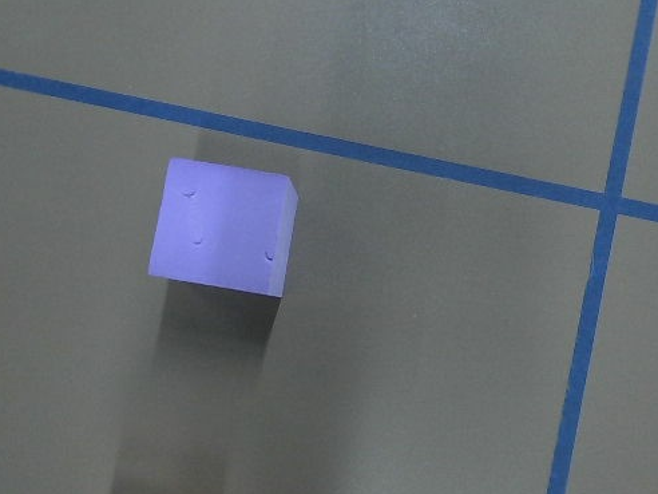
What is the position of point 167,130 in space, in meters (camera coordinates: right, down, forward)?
(-0.097, -0.070, 0.374)

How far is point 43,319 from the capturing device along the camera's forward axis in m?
0.364

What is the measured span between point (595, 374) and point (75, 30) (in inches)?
14.70

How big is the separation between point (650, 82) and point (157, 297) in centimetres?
32.1

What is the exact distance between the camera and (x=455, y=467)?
1.151ft

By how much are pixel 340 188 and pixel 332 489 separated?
0.571ft

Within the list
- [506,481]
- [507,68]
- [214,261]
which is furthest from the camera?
[507,68]

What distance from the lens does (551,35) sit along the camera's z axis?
37.4 cm

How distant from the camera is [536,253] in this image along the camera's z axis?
36.2cm

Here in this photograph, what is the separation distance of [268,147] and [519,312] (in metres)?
0.177

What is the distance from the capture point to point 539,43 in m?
0.374

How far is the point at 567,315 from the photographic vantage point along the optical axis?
35.8 cm

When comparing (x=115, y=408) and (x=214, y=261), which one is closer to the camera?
(x=214, y=261)

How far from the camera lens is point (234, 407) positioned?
14.04 inches

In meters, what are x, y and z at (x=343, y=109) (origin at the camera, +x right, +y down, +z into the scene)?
(0.008, -0.083, 0.373)

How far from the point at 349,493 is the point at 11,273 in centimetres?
23.7

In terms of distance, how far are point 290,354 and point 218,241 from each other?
0.296 feet

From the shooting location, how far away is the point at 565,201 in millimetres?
364

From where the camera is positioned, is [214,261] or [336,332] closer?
[214,261]

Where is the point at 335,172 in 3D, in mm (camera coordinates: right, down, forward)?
(4, -45, 369)

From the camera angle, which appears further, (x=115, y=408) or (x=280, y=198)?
(x=115, y=408)

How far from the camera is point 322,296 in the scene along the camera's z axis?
36.2 cm

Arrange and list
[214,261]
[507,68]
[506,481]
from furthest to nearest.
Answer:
[507,68] > [506,481] > [214,261]
